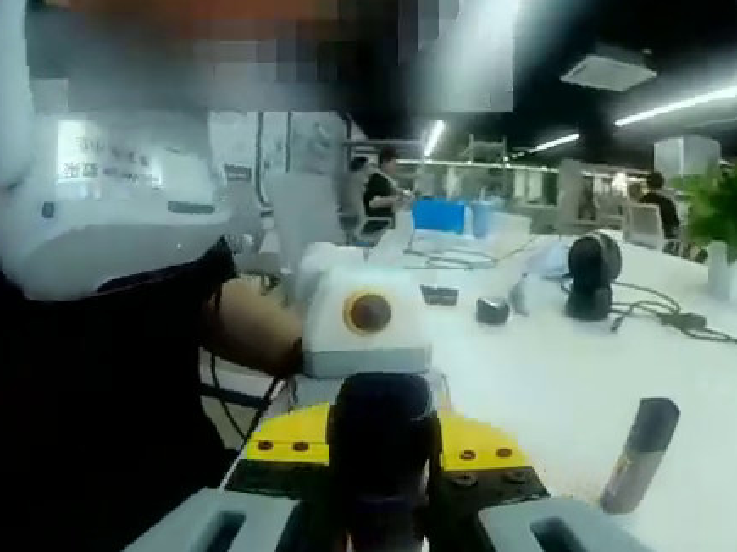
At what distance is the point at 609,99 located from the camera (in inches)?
138.31

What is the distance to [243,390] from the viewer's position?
48.3 centimetres

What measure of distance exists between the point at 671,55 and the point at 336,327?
4103 mm

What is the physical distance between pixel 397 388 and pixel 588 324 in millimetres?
506

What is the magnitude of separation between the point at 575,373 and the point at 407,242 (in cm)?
91.6

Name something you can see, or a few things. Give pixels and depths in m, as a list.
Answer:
- tube (641, 456): 0.141 m
- black cap (383, 458): 0.091 m

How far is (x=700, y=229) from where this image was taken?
51.6 centimetres

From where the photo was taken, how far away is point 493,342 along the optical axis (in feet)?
1.47

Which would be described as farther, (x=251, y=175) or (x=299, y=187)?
(x=251, y=175)

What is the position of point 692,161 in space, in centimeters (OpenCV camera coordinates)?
(378.1, -124.6, 276.1)

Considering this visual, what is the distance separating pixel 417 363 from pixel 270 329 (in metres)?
0.21

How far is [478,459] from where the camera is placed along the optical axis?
7.6 cm

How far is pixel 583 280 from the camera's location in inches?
19.75

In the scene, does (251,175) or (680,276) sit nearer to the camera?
(680,276)

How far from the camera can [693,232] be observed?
21.28 inches

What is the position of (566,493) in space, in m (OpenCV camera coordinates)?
(0.129, 0.154, 0.184)

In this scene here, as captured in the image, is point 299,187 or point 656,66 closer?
point 299,187

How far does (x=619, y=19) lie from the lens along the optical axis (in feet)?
6.32
